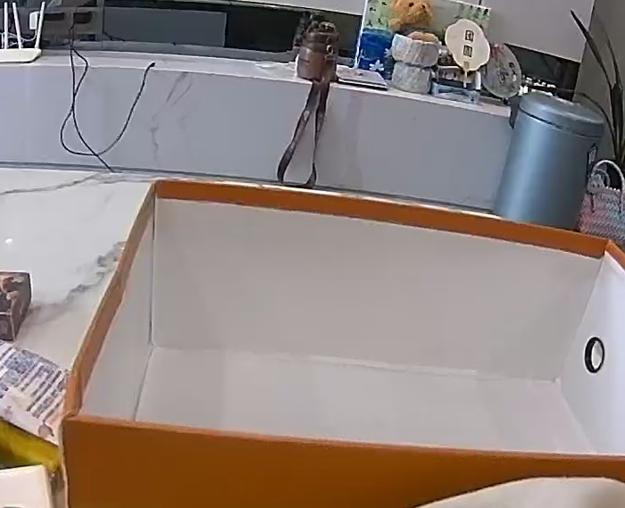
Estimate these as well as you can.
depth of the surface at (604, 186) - 73.3 in
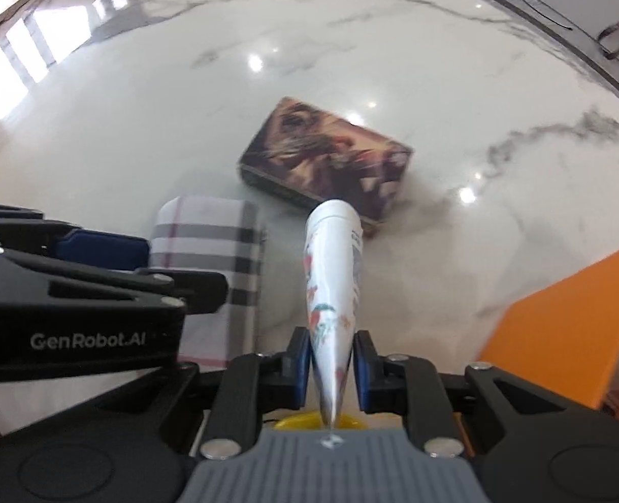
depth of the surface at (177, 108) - 9.6 in
